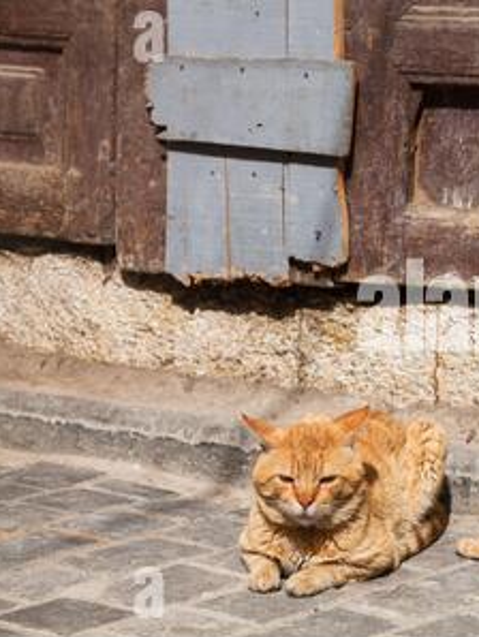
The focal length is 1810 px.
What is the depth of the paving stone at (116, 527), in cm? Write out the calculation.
Endpoints: (58, 533), (160, 515)
Real size: about 34.5 cm
Size in pixels = sqrt((160 - 58)^2 + (533 - 515)^2) = 104 px
Distance = focal length * real size / size in pixels = 1810 * 34.5 / 104 = 600.4 cm
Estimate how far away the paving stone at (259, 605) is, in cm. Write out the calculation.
Endpoints: (201, 605), (317, 608)
Real size: about 33.9 cm
Size in pixels = sqrt((317 - 201)^2 + (608 - 605)^2) = 116 px
Distance = focal length * real size / size in pixels = 1810 * 33.9 / 116 = 529.0 cm
